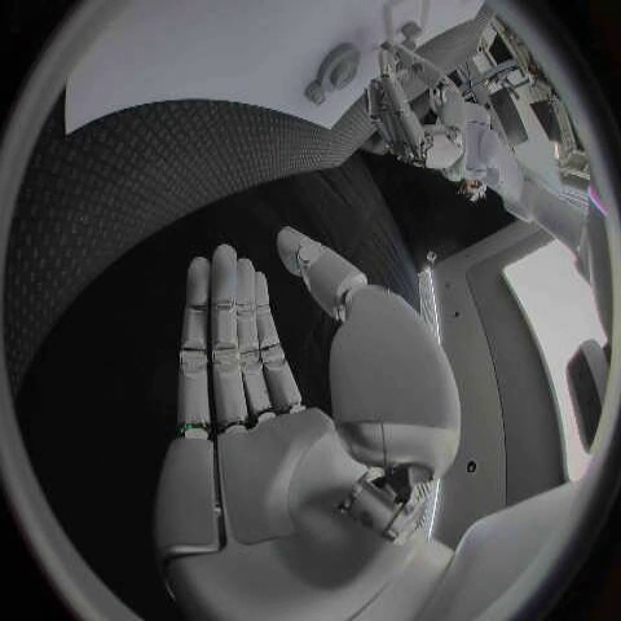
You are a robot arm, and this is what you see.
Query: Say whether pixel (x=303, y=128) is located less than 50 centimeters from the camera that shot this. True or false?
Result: True
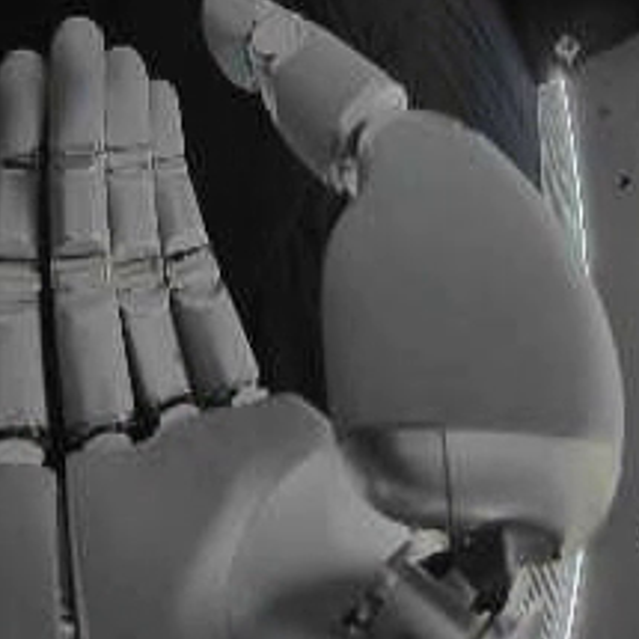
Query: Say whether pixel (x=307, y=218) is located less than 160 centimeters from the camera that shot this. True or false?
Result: True
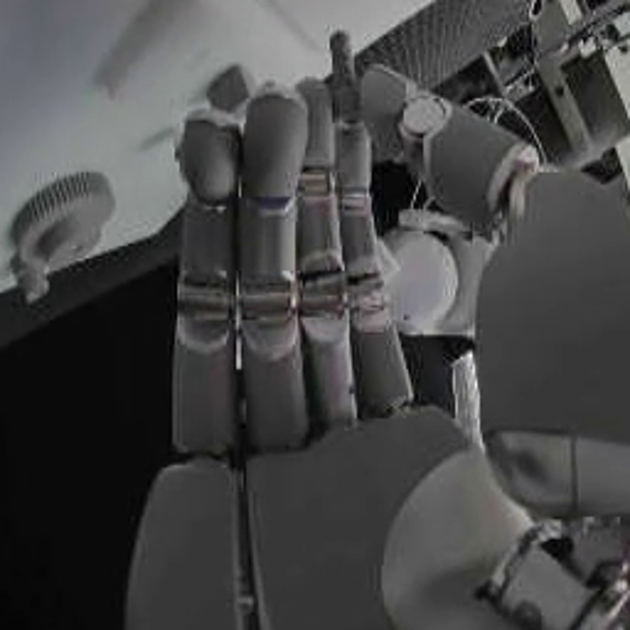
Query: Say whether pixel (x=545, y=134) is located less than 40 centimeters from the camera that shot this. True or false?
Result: False
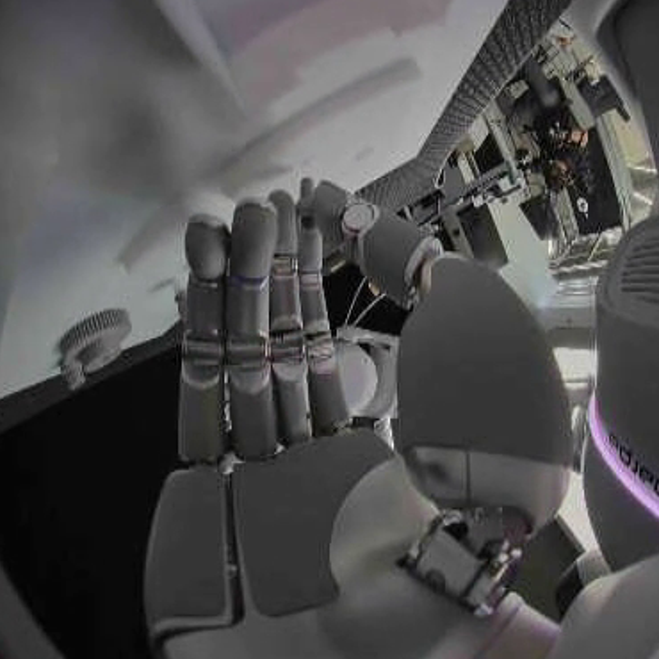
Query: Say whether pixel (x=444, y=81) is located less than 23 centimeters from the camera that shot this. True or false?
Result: True
